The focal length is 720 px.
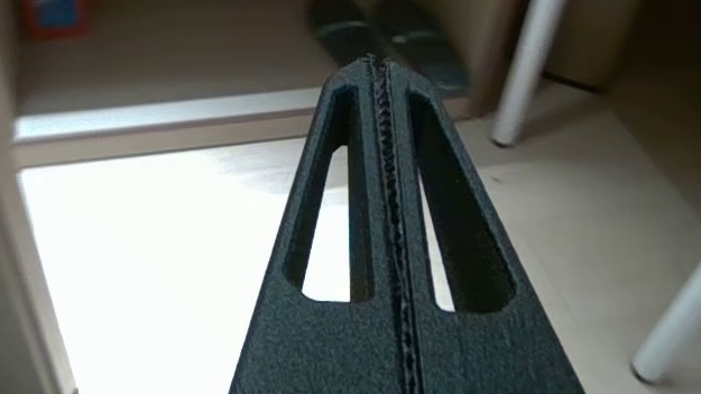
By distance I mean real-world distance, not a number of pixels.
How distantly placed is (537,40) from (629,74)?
436 millimetres

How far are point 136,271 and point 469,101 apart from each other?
670 mm

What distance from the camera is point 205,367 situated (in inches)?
39.03

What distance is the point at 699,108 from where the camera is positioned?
1463 millimetres

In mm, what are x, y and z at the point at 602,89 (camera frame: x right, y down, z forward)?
(502, -218, 1473)

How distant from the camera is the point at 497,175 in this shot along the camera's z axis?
4.206 ft

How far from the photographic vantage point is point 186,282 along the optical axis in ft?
3.502

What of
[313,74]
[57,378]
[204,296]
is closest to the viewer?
[57,378]

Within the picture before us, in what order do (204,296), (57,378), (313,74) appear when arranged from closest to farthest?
1. (57,378)
2. (204,296)
3. (313,74)

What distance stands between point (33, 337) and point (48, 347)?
33mm

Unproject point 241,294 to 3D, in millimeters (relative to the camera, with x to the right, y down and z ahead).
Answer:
(-160, 139, 1062)

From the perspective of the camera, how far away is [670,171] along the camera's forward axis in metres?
1.337

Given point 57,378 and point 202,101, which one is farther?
point 202,101

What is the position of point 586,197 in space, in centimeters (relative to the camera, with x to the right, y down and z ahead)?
(39.9, -0.3, 127.4)

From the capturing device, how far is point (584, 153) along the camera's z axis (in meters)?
1.345

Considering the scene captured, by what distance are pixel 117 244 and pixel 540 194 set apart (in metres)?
0.701

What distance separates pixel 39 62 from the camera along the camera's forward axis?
123.8 centimetres

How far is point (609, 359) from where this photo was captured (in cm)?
107.6

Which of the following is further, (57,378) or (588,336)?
(588,336)

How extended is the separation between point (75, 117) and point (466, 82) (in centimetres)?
68.5

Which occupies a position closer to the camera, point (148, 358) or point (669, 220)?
point (148, 358)

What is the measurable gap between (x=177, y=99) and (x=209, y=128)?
3.02 inches

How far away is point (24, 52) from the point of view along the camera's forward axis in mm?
1248
